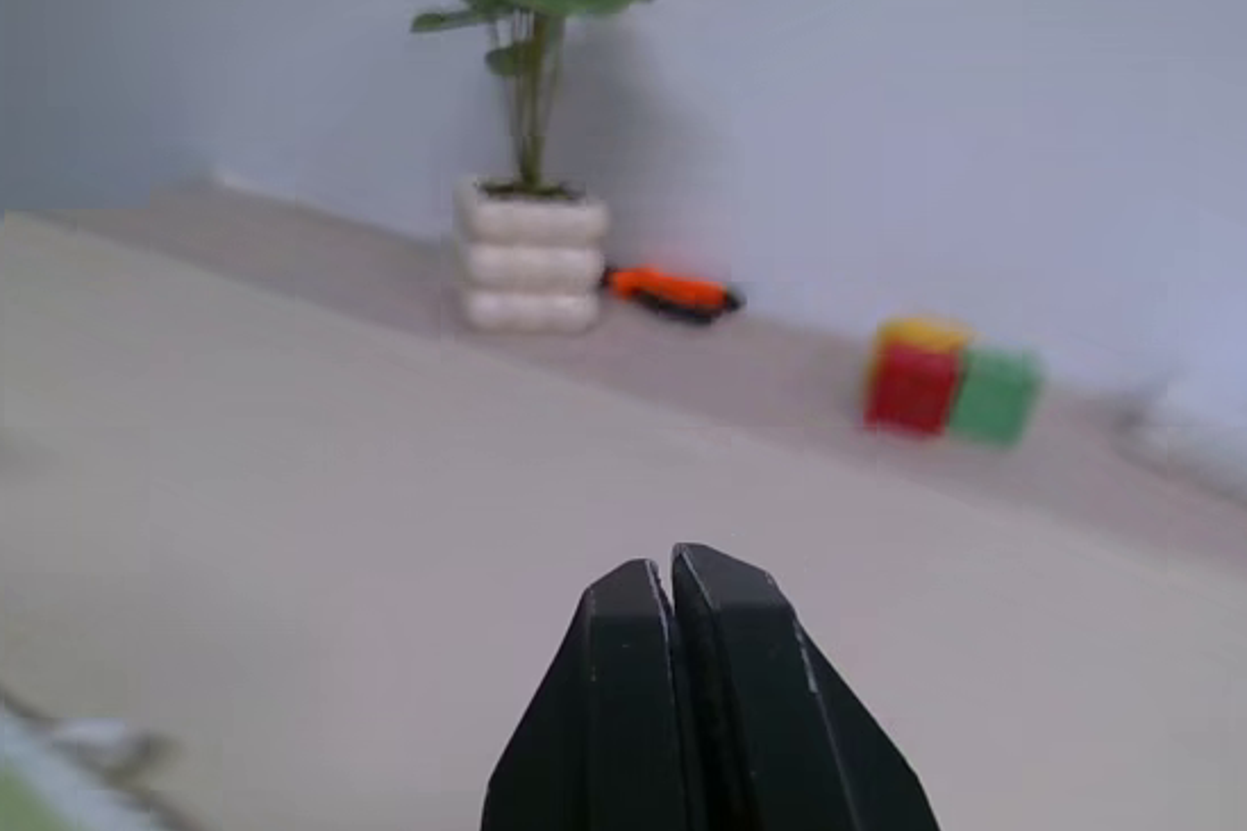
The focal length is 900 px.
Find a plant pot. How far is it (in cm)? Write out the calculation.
Pixel: (532, 262)
Endpoints: (457, 256), (603, 256)
Span in pixels = 603 - 457 = 146 px
Physical span: about 8.8 cm
Distance from the camera = focal length * physical span / span in pixels = 900 * 8.8 / 146 = 54.2 cm
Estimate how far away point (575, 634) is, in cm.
7.9
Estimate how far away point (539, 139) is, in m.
0.536
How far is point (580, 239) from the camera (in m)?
0.535
